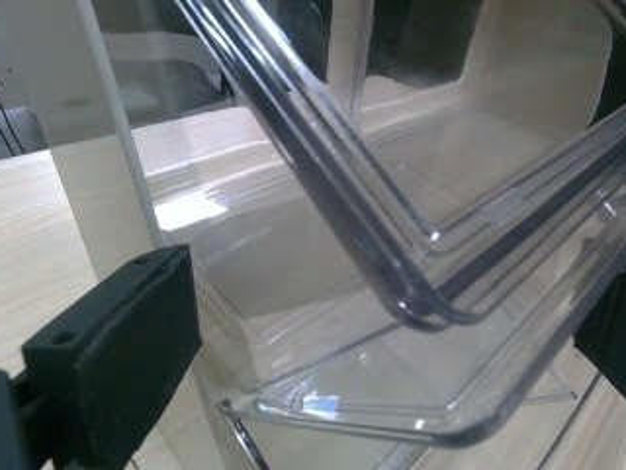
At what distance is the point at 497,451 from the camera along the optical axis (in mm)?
233

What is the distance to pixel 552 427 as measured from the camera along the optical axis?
246 mm

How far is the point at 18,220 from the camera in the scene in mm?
356

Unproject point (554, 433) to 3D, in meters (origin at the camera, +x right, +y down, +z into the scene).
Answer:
(0.145, 0.119, 0.243)

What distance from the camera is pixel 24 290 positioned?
0.986ft

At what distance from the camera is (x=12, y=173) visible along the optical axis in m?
0.404

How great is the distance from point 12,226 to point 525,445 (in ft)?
1.306

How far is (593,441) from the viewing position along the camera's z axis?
24.1 centimetres

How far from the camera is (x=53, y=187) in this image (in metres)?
0.392

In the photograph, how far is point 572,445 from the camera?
9.39 inches

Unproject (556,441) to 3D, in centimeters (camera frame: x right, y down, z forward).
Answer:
(14.4, 12.2, 24.0)

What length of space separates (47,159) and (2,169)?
3.6 cm

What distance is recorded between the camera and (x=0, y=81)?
1329 mm

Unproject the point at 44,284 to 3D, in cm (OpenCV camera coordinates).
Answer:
(-18.6, 3.5, 30.6)
